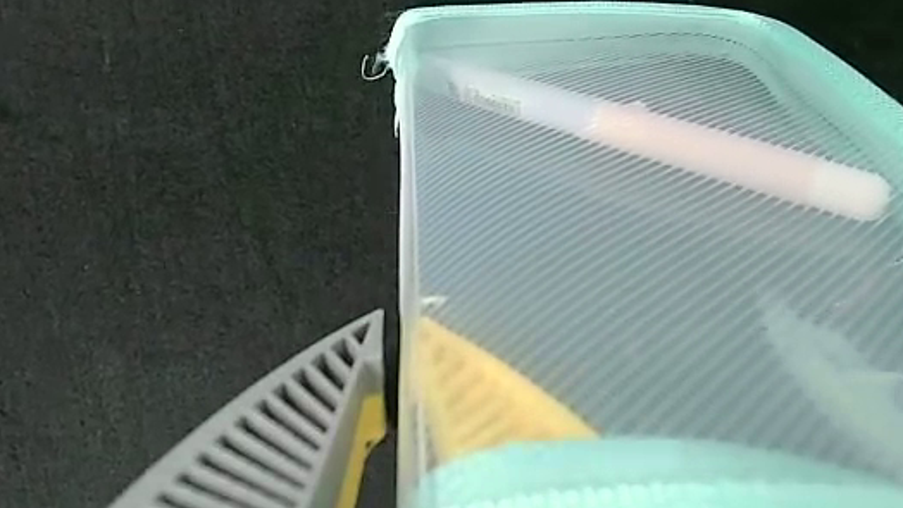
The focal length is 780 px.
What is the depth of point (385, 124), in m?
0.248
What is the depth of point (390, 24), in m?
0.243
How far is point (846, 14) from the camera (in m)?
0.239
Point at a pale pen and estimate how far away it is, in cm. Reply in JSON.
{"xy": [660, 136], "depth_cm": 19.2}
